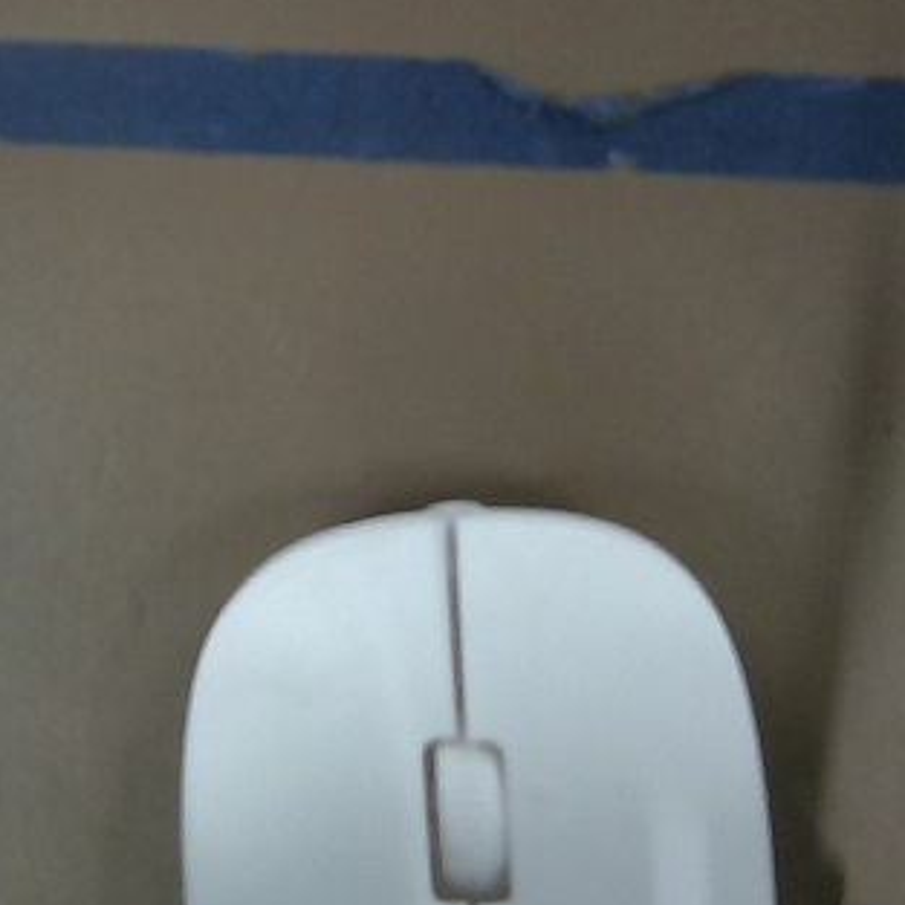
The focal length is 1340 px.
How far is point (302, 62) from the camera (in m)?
0.132
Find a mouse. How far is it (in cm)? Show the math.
Location: (478, 834)
Endpoints: (183, 842), (770, 842)
Apparent size = 770 - 183 = 587 px
Real size ≈ 5.7 cm
Distance from the camera = focal length · real size / apparent size = 1340 · 5.7 / 587 = 13.0 cm
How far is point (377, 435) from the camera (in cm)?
14.1
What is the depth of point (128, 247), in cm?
13.8
